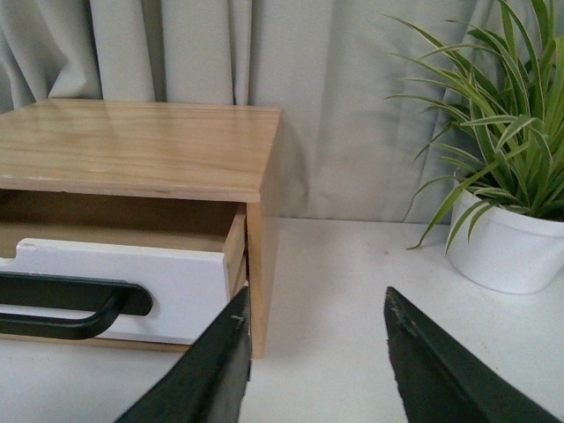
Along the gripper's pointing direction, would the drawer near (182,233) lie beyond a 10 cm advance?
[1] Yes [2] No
1
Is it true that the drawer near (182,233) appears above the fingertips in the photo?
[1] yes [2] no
1
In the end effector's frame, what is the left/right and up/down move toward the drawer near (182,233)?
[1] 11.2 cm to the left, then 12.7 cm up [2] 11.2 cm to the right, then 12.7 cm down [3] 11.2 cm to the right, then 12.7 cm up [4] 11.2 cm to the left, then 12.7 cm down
4
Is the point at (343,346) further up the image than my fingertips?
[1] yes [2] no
2
